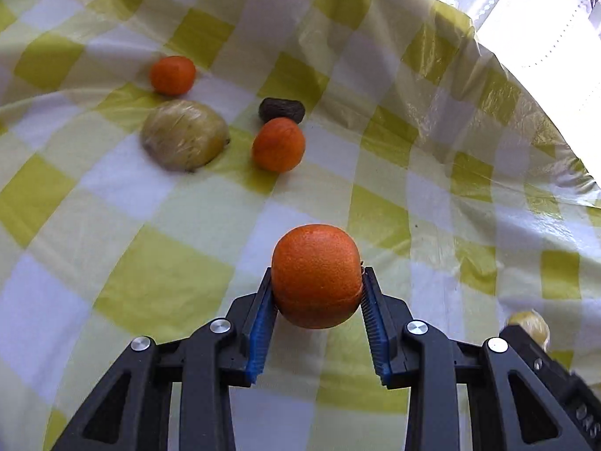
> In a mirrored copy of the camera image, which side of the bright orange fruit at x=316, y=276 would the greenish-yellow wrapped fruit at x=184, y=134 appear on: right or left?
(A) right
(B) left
A
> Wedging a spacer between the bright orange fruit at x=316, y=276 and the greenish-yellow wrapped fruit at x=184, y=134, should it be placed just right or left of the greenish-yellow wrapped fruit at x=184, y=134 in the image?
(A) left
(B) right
B
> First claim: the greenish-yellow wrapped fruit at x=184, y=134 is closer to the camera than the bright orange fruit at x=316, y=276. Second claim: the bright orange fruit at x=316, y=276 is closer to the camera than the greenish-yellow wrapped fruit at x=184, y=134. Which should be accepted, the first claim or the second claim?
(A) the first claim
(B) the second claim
B
